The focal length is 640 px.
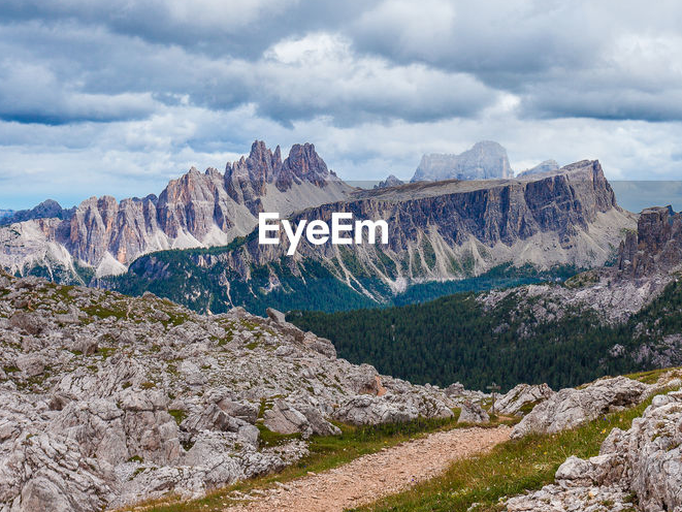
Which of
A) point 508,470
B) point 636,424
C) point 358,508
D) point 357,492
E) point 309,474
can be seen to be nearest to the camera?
point 636,424

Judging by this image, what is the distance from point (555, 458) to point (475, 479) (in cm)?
364

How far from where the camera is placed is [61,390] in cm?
6797

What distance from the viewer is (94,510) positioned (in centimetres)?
3862

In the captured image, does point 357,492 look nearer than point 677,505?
No

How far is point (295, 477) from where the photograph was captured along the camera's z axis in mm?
45731

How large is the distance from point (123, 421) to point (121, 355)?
96.8 ft

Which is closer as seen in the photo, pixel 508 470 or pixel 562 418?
pixel 508 470

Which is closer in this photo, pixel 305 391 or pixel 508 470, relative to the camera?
pixel 508 470

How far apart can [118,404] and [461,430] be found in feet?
101

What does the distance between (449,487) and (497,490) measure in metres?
6.19

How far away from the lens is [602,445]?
2185 cm

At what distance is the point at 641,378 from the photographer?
247 feet

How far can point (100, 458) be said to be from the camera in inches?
1842

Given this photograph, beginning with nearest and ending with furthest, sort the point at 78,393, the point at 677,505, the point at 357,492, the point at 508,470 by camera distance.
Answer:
the point at 677,505
the point at 508,470
the point at 357,492
the point at 78,393

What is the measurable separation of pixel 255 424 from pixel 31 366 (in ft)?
107

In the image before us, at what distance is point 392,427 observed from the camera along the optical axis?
63481 mm

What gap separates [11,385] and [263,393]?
85.1 feet

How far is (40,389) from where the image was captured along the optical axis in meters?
71.5

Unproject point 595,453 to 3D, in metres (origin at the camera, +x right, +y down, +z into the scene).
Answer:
(9.96, 7.67, 23.95)

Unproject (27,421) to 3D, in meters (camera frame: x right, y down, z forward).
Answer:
(-22.64, 12.12, 51.19)

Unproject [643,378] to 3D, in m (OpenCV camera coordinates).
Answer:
(36.71, 14.84, 73.52)

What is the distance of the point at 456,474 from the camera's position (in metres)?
30.6
